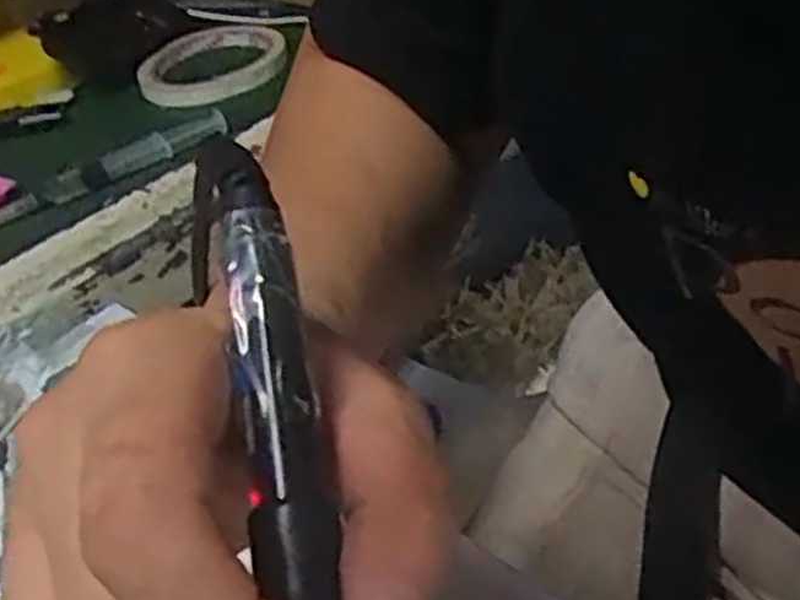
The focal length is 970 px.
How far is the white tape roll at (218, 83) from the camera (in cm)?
64.1
